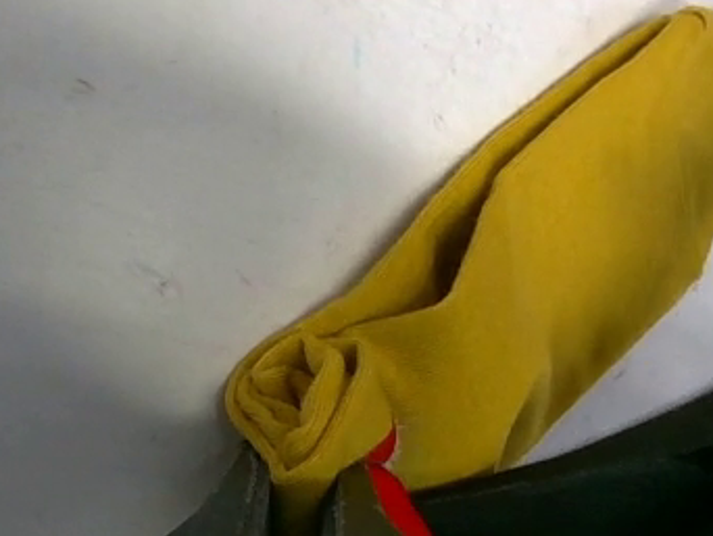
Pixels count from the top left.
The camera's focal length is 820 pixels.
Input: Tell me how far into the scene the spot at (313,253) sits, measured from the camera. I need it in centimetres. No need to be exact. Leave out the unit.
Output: 15
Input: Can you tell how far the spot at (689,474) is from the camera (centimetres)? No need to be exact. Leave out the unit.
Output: 16
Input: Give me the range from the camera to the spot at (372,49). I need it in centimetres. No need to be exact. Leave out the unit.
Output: 15
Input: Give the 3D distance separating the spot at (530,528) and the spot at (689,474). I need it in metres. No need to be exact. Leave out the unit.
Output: 0.03
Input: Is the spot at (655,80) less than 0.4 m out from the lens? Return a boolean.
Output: true
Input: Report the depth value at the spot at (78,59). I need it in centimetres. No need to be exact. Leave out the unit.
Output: 12
